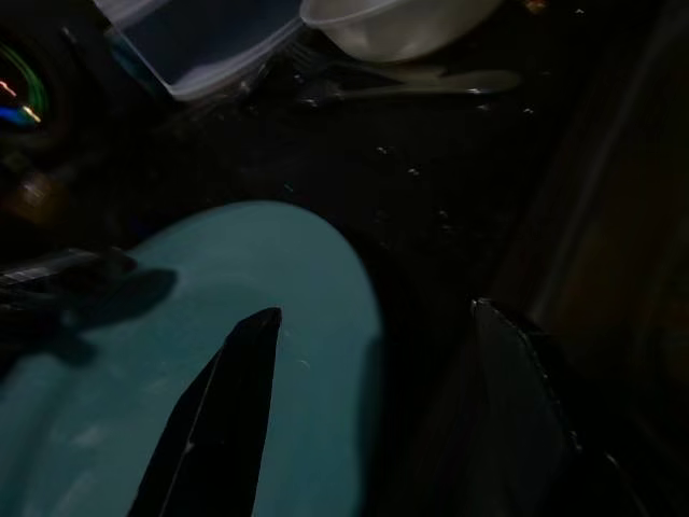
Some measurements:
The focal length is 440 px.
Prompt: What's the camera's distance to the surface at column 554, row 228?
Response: 18.0 cm.

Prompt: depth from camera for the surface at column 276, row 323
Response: 10.3 cm.

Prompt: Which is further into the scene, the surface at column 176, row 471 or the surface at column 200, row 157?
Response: The surface at column 200, row 157.

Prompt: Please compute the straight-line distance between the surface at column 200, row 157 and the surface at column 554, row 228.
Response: 28.5 cm.

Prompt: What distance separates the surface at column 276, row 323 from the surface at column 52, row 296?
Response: 17.2 cm.

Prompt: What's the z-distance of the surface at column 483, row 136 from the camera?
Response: 21.1 cm.

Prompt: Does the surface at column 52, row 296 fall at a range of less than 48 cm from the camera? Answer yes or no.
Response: Yes.

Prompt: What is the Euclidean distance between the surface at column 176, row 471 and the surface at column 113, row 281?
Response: 19.8 cm.

